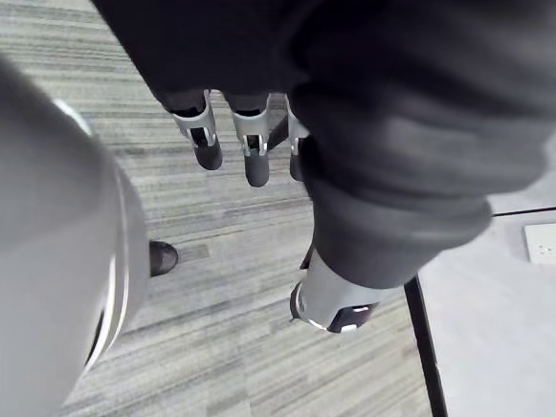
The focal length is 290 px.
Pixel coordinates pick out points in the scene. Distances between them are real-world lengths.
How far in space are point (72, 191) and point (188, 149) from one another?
46.4cm

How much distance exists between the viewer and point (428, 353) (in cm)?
85.4

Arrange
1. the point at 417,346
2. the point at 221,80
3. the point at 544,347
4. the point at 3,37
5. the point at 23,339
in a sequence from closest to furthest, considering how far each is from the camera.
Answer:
the point at 221,80 < the point at 23,339 < the point at 3,37 < the point at 544,347 < the point at 417,346

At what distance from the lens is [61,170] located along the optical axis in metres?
0.157

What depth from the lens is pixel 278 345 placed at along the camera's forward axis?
64.0cm

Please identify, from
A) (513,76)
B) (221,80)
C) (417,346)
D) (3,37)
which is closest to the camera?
(513,76)

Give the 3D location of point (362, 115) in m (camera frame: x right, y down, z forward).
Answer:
(0.019, -0.021, 0.065)

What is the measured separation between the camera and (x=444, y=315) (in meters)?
0.832

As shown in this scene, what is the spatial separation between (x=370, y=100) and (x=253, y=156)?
0.436 feet

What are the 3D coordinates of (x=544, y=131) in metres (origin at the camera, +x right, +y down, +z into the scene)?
(0.047, -0.014, 0.050)

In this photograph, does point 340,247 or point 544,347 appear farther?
point 544,347

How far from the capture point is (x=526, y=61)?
0.138 ft

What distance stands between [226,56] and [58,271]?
0.141m

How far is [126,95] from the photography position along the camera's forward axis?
0.565m

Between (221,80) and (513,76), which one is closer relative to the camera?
(513,76)

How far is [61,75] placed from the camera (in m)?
0.525

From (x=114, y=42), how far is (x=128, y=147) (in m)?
0.199

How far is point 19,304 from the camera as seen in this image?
0.132 meters

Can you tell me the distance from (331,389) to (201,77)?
79.0 cm

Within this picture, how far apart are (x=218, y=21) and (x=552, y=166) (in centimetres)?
77.3

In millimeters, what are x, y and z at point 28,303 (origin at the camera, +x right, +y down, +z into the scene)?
(-114, 44, 135)

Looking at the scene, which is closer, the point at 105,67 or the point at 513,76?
the point at 513,76

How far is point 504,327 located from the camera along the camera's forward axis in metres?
0.684
